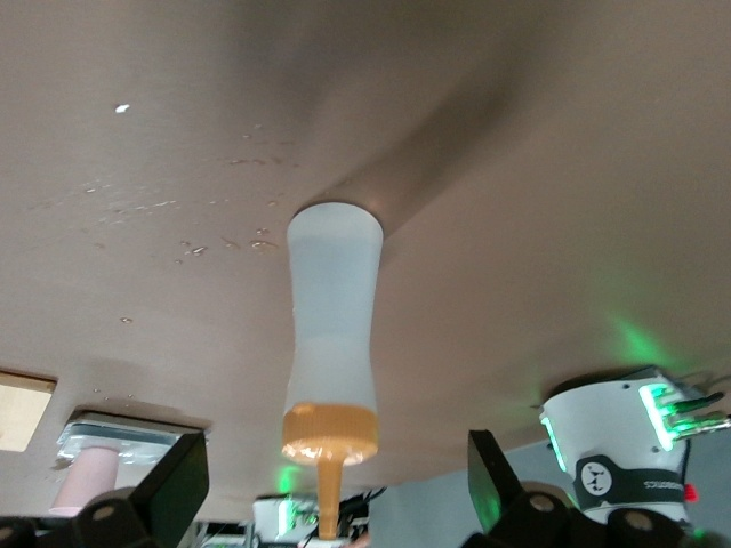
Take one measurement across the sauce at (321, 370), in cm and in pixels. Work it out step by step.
Actual span ≈ 4.6 cm
Opposite edges: (291, 370), (371, 372)
Apparent span = √((371 − 291)² + (372 − 370)²) = 80 px
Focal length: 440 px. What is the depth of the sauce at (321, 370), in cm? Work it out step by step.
Depth = focal length × actual span ÷ apparent span = 440 × 4.6 ÷ 80 = 25.3 cm
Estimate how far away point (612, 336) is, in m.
0.486
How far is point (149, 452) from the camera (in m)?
0.697
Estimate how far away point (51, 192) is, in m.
0.293
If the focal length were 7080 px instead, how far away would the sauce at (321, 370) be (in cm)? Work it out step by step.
Depth = focal length × actual span ÷ apparent span = 7080 × 4.6 ÷ 80 = 407.1 cm
